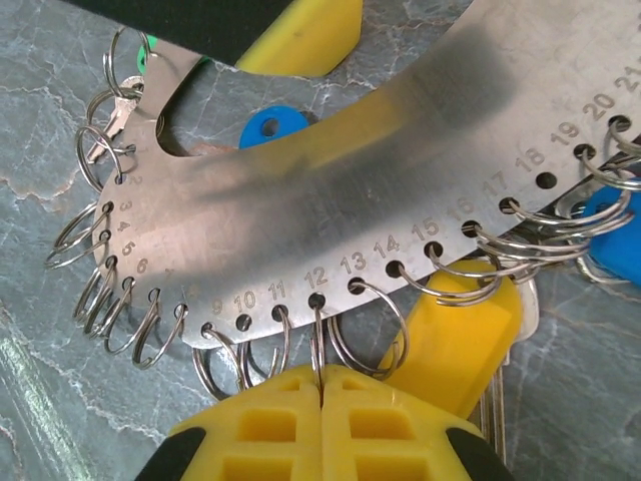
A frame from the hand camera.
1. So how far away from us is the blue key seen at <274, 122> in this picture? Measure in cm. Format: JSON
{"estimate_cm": 11.7}
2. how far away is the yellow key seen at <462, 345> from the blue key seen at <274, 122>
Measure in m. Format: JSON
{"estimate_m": 0.080}
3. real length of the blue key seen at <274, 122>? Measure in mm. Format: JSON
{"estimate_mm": 19}
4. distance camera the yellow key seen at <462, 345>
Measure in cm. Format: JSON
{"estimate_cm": 8.6}
